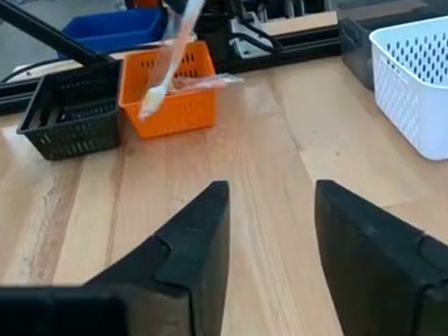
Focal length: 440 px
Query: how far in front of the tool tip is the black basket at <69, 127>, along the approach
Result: Roughly 13.5 in
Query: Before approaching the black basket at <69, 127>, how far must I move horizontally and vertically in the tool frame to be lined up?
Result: 7.2 in left, 4.5 in down
